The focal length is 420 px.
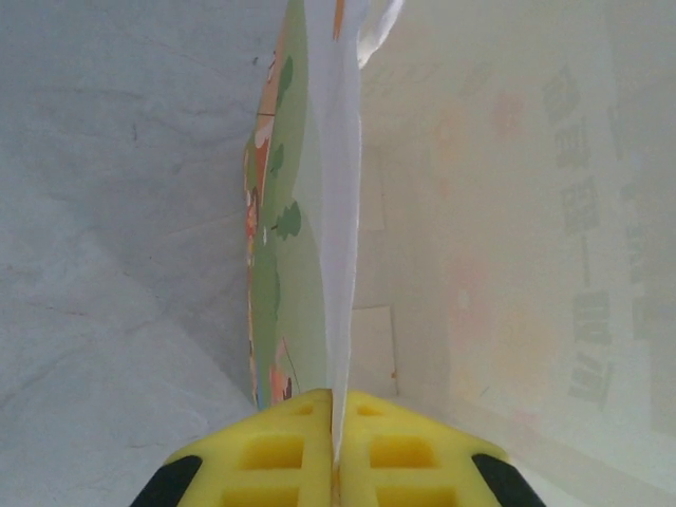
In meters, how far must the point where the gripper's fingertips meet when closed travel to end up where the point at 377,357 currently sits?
0.247

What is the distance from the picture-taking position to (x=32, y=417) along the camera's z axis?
0.282 meters

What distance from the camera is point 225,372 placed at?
0.311 metres

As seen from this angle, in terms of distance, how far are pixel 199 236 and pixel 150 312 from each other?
0.067m

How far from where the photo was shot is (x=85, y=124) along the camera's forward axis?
0.311 metres

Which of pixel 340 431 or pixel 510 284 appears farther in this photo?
pixel 510 284

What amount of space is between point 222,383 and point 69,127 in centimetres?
22.4

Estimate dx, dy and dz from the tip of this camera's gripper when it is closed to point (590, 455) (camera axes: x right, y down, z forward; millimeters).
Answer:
(110, 51, 82)

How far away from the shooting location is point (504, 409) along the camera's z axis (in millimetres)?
226

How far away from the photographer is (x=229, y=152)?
13.03 inches

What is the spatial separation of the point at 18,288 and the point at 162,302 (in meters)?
0.097

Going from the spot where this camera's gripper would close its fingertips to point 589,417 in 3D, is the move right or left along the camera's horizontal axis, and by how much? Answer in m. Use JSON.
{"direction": "right", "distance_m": 0.111}

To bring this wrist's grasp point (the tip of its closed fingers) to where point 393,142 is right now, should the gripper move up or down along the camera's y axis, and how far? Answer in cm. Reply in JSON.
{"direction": "up", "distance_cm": 11.7}

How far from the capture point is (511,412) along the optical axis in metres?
0.221

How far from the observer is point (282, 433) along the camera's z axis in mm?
70

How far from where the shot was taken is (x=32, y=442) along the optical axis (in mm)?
280

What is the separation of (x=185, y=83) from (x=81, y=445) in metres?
0.279

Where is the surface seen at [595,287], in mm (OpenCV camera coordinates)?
(117, 15, 183)

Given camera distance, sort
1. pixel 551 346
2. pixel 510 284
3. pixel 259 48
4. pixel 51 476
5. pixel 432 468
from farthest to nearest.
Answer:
pixel 259 48, pixel 51 476, pixel 510 284, pixel 551 346, pixel 432 468

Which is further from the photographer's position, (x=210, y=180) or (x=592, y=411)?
(x=210, y=180)

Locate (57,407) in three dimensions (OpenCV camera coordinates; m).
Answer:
(-0.191, 0.106, 0.285)

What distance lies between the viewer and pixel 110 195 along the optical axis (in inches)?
12.16

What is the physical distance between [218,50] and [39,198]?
0.586ft

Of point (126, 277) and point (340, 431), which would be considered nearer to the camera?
point (340, 431)

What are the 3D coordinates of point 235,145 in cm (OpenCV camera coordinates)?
(-7.8, -8.8, 33.2)

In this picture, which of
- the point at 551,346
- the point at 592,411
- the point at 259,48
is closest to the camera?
the point at 592,411

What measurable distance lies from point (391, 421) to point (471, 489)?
2.0cm
